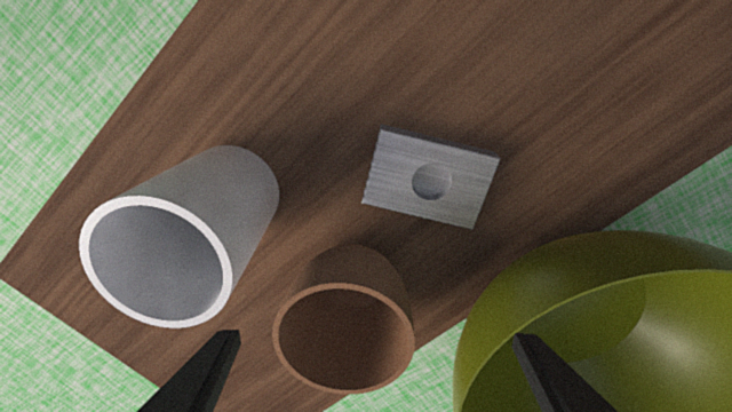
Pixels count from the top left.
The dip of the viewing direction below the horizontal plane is 66 deg.
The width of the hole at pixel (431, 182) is 2.1 centimeters.
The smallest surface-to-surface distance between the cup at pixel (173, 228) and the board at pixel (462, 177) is 4.8 centimeters.
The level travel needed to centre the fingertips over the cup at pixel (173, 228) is 8.6 centimeters.
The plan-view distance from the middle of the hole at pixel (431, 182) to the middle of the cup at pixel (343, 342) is 8.0 centimeters.
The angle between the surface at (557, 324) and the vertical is 90 deg.
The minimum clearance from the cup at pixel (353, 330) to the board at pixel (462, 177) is 2.5 centimeters.
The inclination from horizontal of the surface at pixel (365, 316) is 66 deg.
